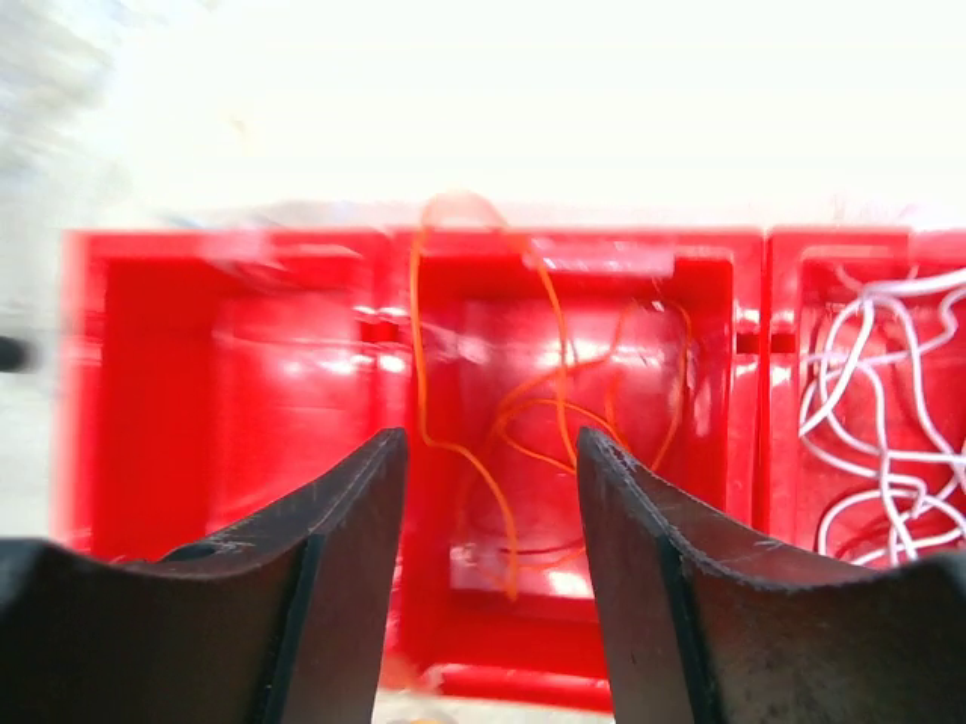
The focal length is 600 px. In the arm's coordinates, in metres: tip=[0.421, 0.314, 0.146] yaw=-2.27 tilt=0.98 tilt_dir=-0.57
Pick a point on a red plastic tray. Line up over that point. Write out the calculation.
Red plastic tray: at (236, 361)
Going straight down, the gripper lands at: (544, 436)
Gap right in the picture ≈ -0.150 m
Gap up in the picture ≈ 0.037 m
Picture right, in the arm's axes = (cos(yaw), sin(yaw)) = (cos(-2.27), sin(-2.27)) = (-0.644, -0.765)
Picture up, in the arm's axes = (-sin(yaw), cos(yaw)) = (0.765, -0.644)
Move = gap right * picture right + gap up * picture up = -0.150 * (-0.644, -0.765) + 0.037 * (0.765, -0.644) = (0.125, 0.091) m
New position = tip + move = (0.421, 0.314) + (0.125, 0.091) = (0.546, 0.405) m
Distance to move = sqrt(0.125^2 + 0.091^2) = 0.155 m
Lined up before moving (within 0.02 m)? 0.155 >= 0.02, so no
